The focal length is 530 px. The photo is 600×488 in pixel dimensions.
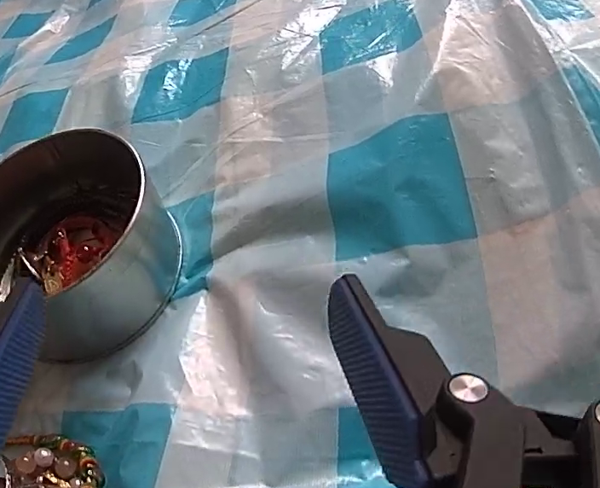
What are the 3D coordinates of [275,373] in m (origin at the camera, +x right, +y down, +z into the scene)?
(-0.007, 0.046, 0.183)

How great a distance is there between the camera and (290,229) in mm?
213

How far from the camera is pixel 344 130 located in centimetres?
23.0

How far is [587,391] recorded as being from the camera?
146mm

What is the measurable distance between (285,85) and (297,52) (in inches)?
1.13

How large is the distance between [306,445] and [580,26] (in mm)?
228

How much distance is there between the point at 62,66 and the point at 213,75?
15.1cm

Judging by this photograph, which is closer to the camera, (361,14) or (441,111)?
(441,111)

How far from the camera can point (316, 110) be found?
245 millimetres

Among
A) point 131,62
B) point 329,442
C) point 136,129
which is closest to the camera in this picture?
point 329,442

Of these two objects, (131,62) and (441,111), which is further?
(131,62)

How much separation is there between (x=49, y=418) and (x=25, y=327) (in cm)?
11.0

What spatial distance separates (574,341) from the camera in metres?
0.152

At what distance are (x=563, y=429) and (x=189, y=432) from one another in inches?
4.92

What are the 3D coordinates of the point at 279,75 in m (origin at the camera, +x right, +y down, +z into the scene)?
(-0.009, -0.089, 0.270)

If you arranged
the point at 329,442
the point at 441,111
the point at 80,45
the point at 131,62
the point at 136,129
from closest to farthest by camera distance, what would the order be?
1. the point at 329,442
2. the point at 441,111
3. the point at 136,129
4. the point at 131,62
5. the point at 80,45

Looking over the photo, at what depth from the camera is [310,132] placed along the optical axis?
0.781ft

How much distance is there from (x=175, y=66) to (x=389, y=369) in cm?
26.5

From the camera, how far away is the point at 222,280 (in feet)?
0.708

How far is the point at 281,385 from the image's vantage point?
0.180 m

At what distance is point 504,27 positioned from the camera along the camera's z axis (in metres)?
0.217

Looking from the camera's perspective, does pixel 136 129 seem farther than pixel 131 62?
No

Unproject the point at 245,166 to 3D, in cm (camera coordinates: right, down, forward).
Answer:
(-2.5, -3.6, 24.2)
